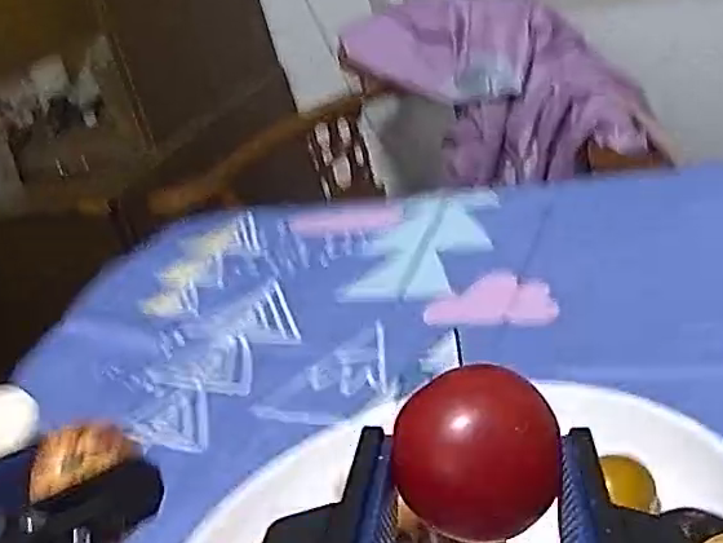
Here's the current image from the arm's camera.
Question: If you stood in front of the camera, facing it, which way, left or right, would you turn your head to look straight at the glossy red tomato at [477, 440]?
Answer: left

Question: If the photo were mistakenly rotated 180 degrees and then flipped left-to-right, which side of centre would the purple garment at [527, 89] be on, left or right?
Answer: right

